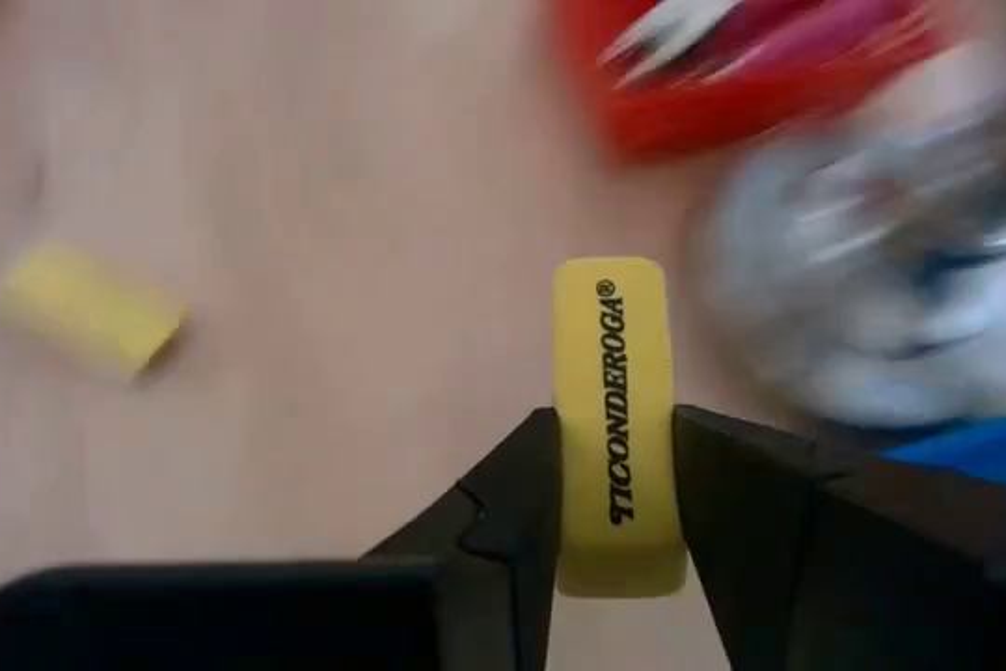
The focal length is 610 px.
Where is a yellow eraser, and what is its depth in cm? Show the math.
Location: (615, 425)
Endpoints: (613, 257), (623, 598)
Apparent span = sqrt((623 - 613)**2 + (598 - 257)**2) = 341 px
Physical span ~ 5.9 cm
Depth = focal length * physical span / apparent span = 610 * 5.9 / 341 = 10.6 cm
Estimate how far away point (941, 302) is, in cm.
19.4
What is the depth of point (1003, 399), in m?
0.20
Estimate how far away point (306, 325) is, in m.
0.20
